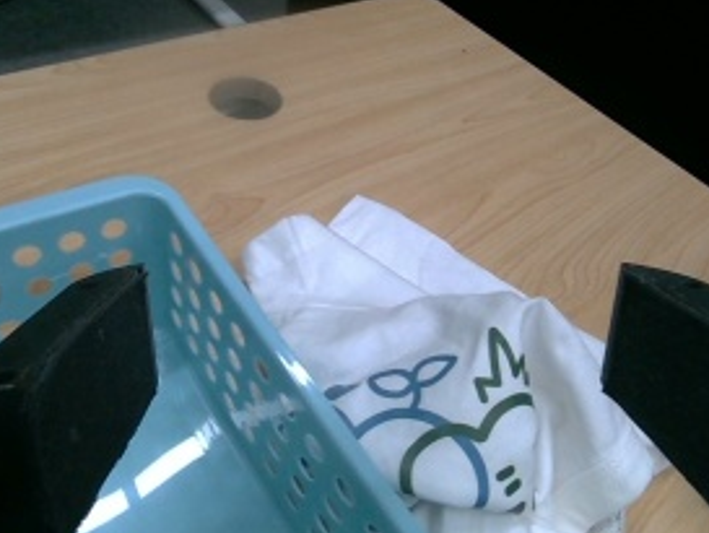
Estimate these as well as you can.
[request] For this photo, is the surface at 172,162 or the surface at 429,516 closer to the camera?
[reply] the surface at 429,516
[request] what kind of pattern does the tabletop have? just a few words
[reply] light wood grain
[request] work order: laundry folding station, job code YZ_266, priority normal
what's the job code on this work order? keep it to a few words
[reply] job code YZ_266
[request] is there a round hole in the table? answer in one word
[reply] yes
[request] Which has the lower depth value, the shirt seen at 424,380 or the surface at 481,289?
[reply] the shirt seen at 424,380
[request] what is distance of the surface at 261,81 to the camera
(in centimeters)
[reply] 39.5 centimetres
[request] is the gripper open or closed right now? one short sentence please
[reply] the gripper is open, with its two black fingers spread wide apart.
